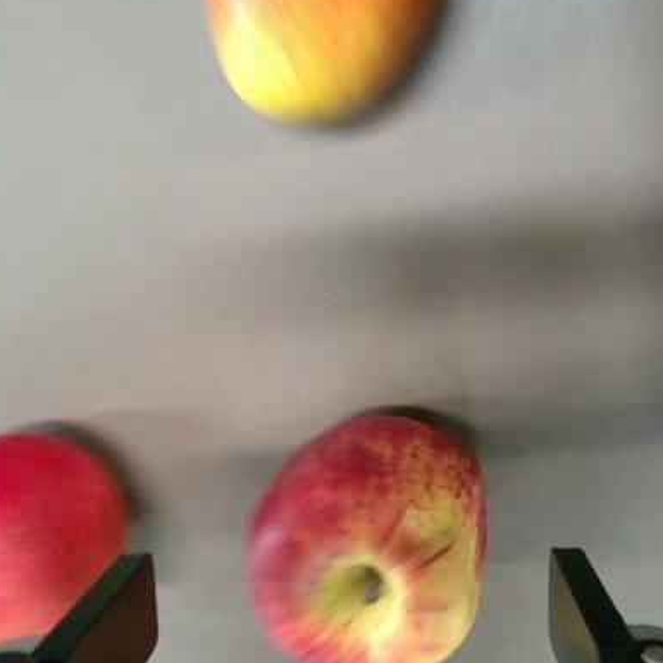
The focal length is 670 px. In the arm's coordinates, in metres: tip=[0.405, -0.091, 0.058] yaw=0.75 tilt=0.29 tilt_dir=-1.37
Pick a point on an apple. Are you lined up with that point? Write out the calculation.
Apple: pixel (367, 538)
Spot straight below the gripper: (365, 535)
Error right in the image ≈ 0.000 m
Error up in the image ≈ -0.001 m
Image right, in the arm's axes = (cos(yaw), sin(yaw)) = (cos(0.75), sin(0.75)) = (0.732, 0.682)
Image up, in the arm's axes = (-sin(yaw), cos(yaw)) = (-0.682, 0.732)
Move = error right × image right + error up × image up = 0.000 × (0.732, 0.682) + (-0.001) × (-0.682, 0.732) = (0.001, -0.001) m
Goal = tip + move = (0.405, -0.091) + (0.001, -0.001) = (0.406, -0.092) m
Distance to move = √(0.001² + (-0.001)²) = 0.001 m
Lined up (within 0.02 m)? 0.001 < 0.02, so yes
